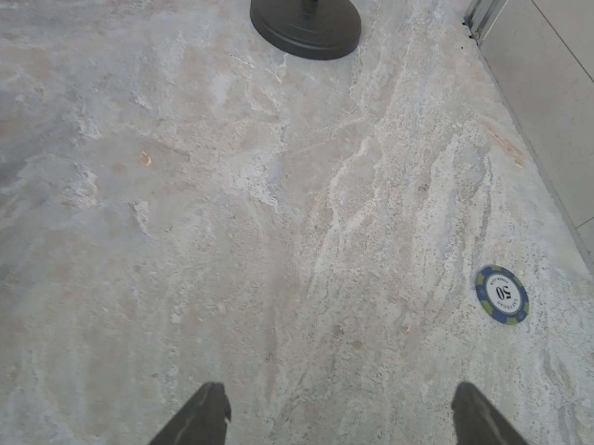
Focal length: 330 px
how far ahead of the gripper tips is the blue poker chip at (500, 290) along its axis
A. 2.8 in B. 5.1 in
B.
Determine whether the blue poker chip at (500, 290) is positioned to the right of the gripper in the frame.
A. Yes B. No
A.
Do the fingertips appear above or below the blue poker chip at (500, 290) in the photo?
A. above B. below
B.
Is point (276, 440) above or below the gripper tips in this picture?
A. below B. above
A.
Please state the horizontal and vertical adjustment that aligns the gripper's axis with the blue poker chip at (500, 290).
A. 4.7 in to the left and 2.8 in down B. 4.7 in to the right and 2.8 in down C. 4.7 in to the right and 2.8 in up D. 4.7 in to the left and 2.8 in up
B.
